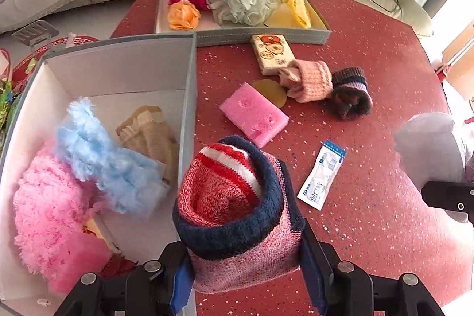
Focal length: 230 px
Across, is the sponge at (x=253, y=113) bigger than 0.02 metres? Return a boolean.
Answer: true
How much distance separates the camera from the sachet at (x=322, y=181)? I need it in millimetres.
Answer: 269 millimetres
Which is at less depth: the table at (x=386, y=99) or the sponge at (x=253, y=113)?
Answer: the sponge
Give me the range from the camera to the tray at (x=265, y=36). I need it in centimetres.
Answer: 30.8 centimetres
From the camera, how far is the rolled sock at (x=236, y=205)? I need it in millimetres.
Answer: 88 millimetres
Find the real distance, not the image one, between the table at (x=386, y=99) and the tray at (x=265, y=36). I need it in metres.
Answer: 0.239 metres
